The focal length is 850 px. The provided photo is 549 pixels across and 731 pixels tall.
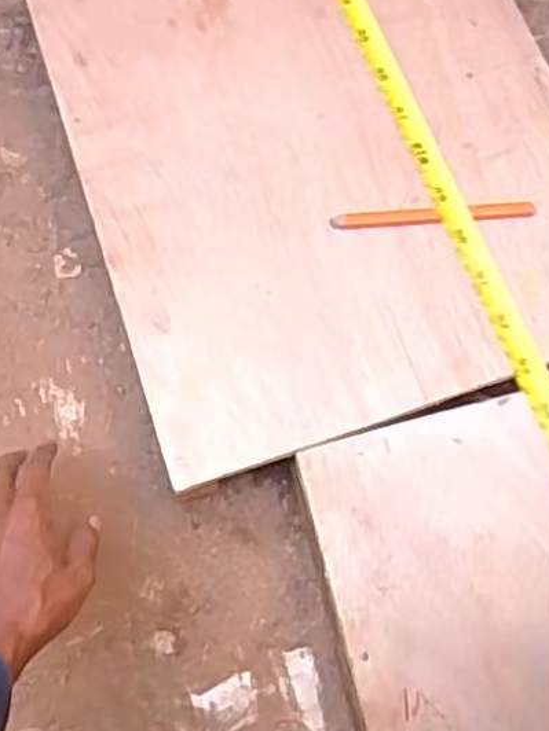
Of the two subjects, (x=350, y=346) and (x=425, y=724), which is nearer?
(x=425, y=724)

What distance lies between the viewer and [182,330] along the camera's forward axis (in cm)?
63.8

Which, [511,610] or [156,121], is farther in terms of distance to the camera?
[156,121]

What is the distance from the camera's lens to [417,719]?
22.28 inches

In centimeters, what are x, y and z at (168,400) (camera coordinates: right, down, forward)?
(-7.6, 2.5, 62.1)

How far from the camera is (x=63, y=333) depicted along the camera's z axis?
70.5 centimetres

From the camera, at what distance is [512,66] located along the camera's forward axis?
702 millimetres

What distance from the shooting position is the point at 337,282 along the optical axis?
64.8cm

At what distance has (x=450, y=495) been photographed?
0.61 meters

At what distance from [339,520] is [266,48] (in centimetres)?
39.6

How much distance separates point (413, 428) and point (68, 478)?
0.27 meters

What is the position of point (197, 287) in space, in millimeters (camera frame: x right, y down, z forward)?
(-58, -59, 647)

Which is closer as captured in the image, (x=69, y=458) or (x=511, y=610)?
(x=511, y=610)

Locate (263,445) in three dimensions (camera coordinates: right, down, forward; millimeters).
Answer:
(-8, 57, 617)

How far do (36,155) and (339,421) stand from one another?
362 millimetres

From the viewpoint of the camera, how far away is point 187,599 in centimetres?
64.3

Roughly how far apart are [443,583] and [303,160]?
1.119ft

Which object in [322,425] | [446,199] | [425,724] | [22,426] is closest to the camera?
[446,199]

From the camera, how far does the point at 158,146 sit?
68.7 cm

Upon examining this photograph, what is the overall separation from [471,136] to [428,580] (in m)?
0.36

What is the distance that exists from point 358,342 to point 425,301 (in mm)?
63

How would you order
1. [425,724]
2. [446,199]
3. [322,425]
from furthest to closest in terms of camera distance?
[322,425] → [425,724] → [446,199]

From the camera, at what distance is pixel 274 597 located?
0.65 metres
